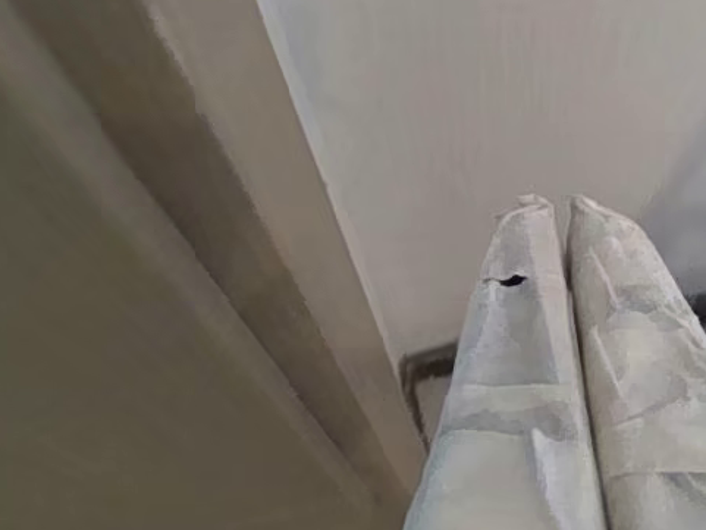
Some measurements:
point (355, 34) vs point (693, 81), which is further away
Tell me briefly.

Looks like point (693, 81).

point (332, 115) vs point (332, 6), which is further away
Tell me briefly.

Looks like point (332, 115).

Estimate how far point (332, 6) lies from point (514, 57) in the physical scene. Tell me briefly.

It's about 0.09 meters.

Distance between point (693, 81) and point (623, 9) please
Tell me briefly.

Looks like 0.08 meters.

Range to point (623, 9)? Tell me briefly.

Depth: 0.38 meters.

